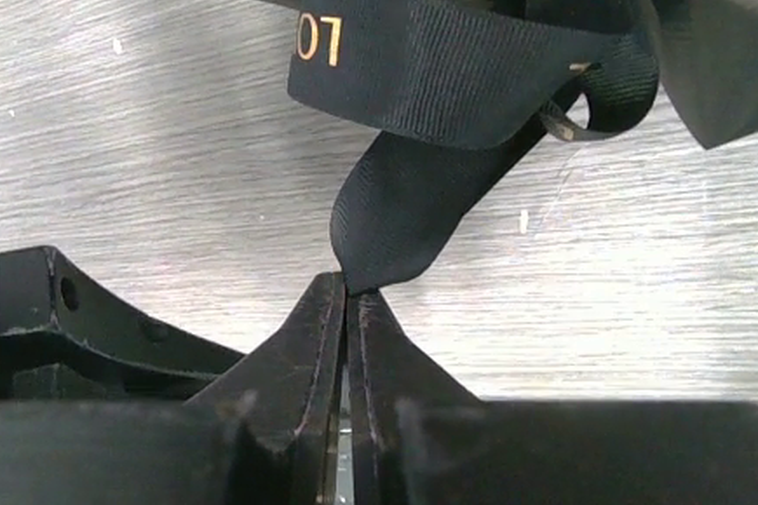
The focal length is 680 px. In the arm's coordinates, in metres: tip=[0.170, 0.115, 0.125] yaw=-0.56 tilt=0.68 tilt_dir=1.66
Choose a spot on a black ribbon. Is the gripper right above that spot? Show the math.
Black ribbon: pixel (464, 86)
Spot straight below the gripper: (485, 166)
Gap right in the image ≈ 0.026 m (measured in the arm's xy plane; from this camera angle, the point appears left of the landing spot)
Gap up in the image ≈ 0.048 m
Image right, in the arm's axes = (cos(yaw), sin(yaw)) = (cos(-0.56), sin(-0.56)) = (0.847, -0.531)
Image up, in the arm's axes = (-sin(yaw), cos(yaw)) = (0.531, 0.847)
Move = gap right × image right + gap up × image up = 0.026 × (0.847, -0.531) + 0.048 × (0.531, 0.847) = (0.048, 0.027) m
Target = tip + move = (0.170, 0.115) + (0.048, 0.027) = (0.218, 0.142) m
Distance to move = √(0.048² + 0.027²) = 0.055 m
Lined up (within 0.02 m)? 0.055 ≥ 0.02, so no
